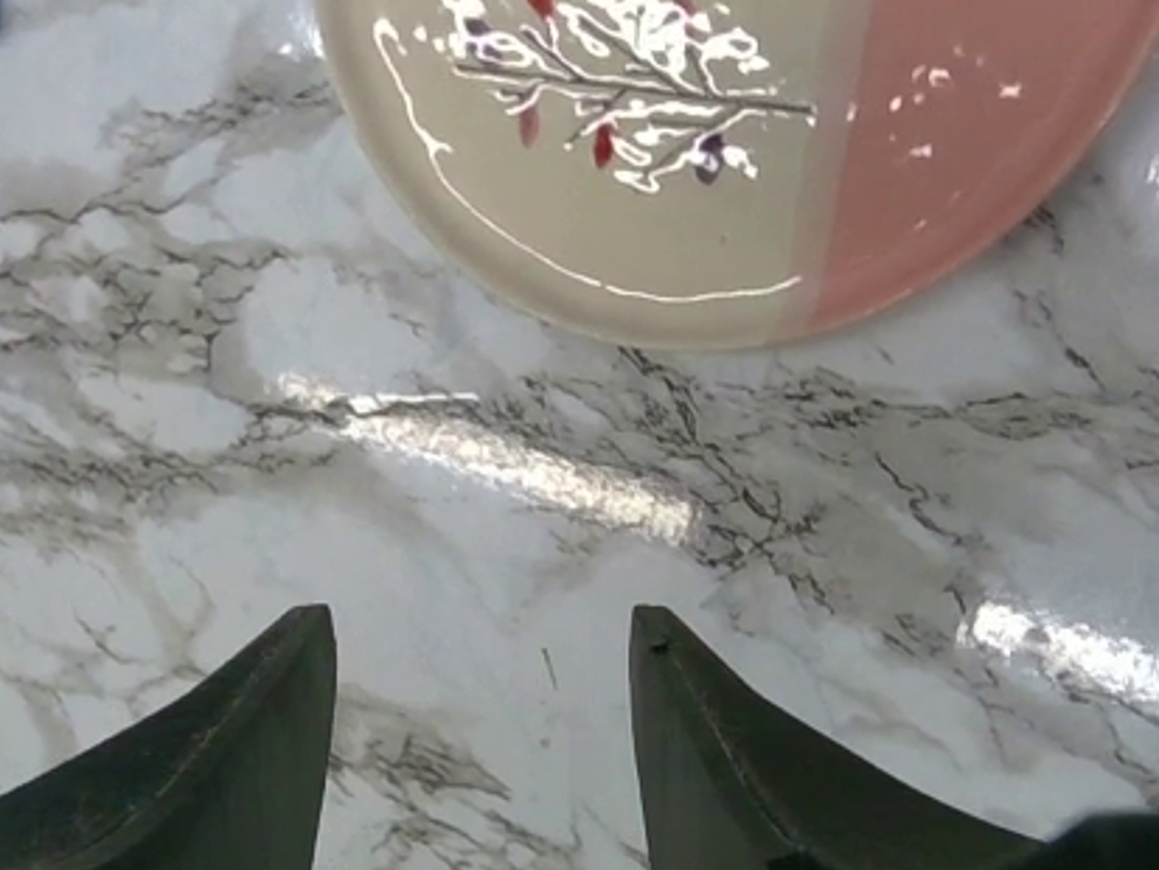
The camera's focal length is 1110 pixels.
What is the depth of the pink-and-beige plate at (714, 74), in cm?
26.9
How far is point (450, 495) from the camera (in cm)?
33.2
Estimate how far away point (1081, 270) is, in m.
0.24
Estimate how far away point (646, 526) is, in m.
0.31
